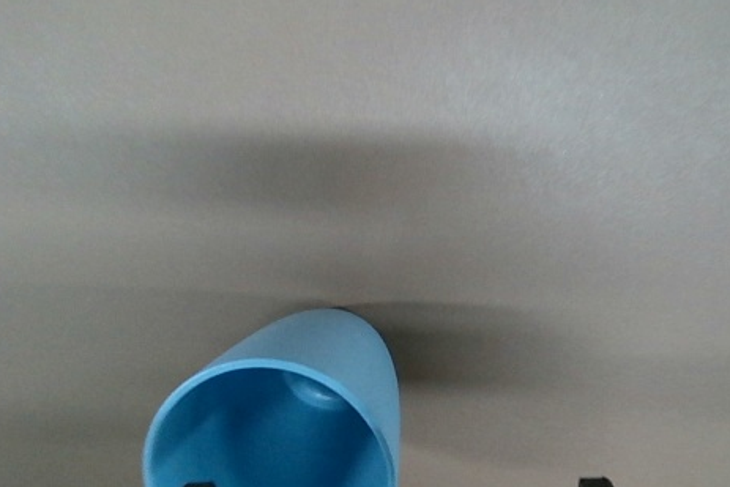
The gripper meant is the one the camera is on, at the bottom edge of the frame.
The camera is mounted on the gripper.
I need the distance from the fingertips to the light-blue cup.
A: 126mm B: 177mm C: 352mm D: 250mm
A
